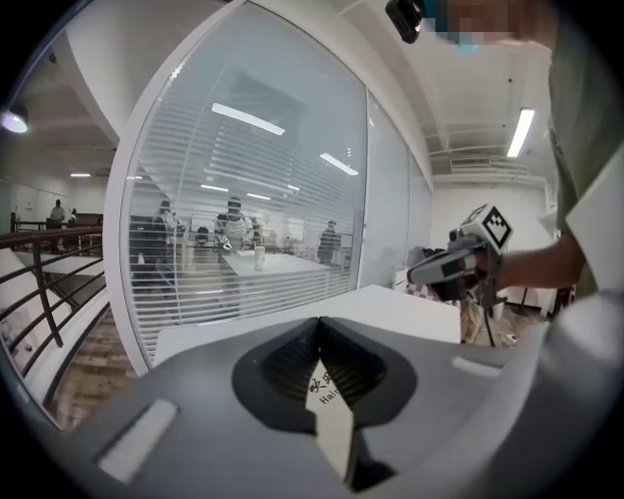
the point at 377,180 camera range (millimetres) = 998
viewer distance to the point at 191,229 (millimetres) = 377
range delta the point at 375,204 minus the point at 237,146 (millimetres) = 580
